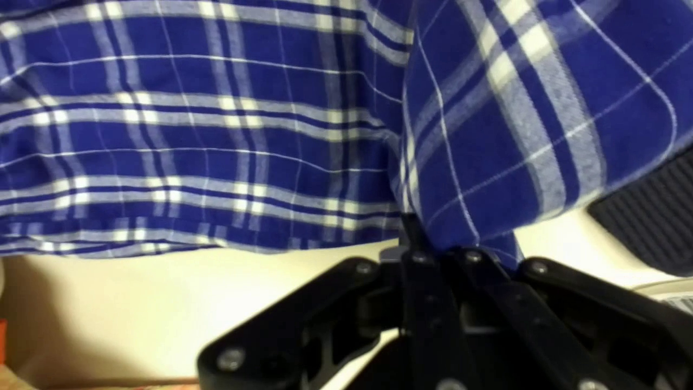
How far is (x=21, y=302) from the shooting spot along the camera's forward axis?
0.39 meters

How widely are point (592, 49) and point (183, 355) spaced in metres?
0.44

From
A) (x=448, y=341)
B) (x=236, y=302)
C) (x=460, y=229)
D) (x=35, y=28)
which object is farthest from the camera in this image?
(x=236, y=302)

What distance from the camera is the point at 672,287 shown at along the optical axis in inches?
12.94

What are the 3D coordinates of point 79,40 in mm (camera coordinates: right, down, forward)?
(-171, -98, 251)

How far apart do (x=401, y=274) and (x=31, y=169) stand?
0.30 meters

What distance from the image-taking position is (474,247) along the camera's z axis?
5.17 inches

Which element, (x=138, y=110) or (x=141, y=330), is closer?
(x=138, y=110)

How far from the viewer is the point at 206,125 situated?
0.28 metres

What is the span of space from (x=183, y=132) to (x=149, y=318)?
21.1 cm

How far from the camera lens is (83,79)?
0.26 meters

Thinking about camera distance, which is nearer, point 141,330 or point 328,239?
point 328,239

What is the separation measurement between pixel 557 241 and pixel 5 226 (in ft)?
1.37

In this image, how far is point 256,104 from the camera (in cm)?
26.1

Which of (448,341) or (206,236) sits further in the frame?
(206,236)

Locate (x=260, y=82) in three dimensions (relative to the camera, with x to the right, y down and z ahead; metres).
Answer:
(-0.057, -0.072, 0.252)

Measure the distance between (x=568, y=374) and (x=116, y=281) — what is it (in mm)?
397

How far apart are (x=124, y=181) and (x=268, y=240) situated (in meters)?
0.12

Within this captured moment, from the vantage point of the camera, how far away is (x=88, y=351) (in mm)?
414

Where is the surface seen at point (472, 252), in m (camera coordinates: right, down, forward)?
(0.040, 0.018, 0.129)

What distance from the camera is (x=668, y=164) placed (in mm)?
267

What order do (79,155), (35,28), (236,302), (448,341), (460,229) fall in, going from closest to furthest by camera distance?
(448,341) < (460,229) < (35,28) < (79,155) < (236,302)

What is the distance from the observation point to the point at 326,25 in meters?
0.23
